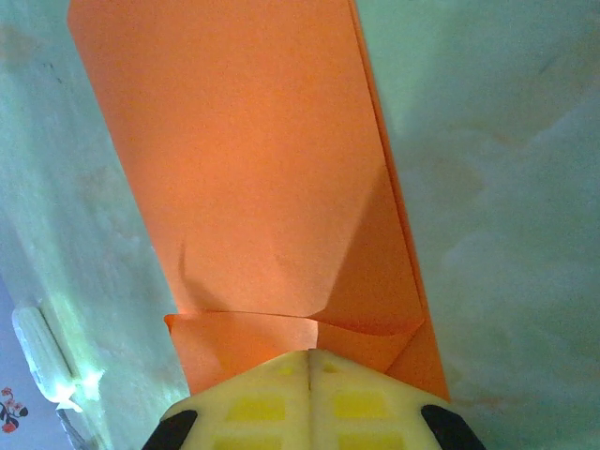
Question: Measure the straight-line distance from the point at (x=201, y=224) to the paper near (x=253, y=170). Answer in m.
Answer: 0.032 m

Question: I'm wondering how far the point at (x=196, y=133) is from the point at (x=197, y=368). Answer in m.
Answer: 0.095 m

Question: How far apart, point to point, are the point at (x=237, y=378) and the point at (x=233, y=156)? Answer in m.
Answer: 0.050 m

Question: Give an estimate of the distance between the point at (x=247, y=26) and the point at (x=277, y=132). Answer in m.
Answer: 0.021 m

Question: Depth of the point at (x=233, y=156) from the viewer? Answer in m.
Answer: 0.088 m

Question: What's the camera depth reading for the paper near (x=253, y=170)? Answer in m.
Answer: 0.085 m

